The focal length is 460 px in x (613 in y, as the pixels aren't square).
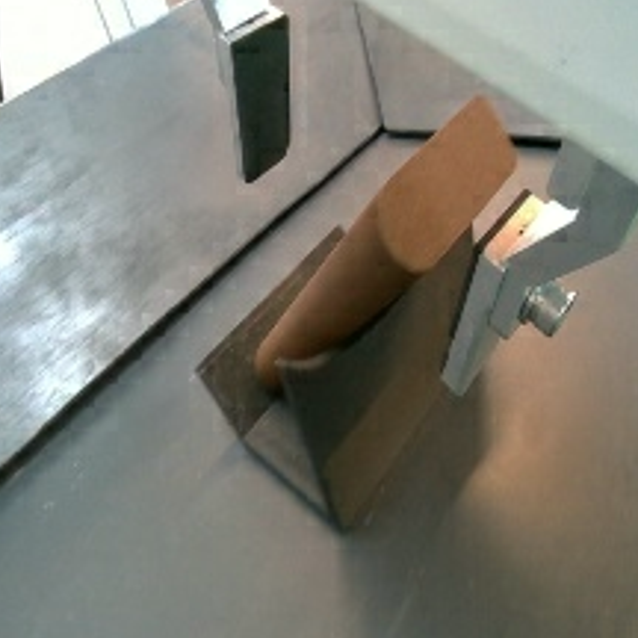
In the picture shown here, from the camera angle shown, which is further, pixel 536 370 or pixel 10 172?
pixel 10 172

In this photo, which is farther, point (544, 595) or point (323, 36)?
point (323, 36)

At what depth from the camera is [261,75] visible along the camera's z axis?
14.6cm

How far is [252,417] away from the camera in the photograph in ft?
0.851

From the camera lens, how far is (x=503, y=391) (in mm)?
227

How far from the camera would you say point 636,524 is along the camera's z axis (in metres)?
0.167

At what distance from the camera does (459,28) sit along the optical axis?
0.075 m

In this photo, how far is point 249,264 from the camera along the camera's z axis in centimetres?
40.3

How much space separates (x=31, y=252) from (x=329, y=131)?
0.280m

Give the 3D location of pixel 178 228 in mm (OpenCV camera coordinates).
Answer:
(-119, -57, 395)

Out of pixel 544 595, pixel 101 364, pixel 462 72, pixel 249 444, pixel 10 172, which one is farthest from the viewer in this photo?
pixel 462 72

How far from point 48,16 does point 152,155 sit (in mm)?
195

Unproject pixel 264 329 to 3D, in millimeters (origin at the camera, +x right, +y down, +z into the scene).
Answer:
(-32, 5, 275)

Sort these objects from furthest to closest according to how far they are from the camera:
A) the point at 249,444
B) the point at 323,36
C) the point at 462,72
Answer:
the point at 323,36 → the point at 462,72 → the point at 249,444

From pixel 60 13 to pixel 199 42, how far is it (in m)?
0.158

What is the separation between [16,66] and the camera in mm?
472

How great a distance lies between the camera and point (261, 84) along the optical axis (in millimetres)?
148

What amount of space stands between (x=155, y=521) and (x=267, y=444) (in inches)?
2.69

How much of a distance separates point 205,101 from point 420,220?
1.161ft

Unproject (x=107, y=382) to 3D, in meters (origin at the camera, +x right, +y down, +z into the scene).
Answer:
(-0.162, 0.037, 0.354)

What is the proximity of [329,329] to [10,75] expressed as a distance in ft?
1.536

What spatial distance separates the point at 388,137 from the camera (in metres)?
0.486

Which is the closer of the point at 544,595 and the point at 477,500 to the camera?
the point at 544,595
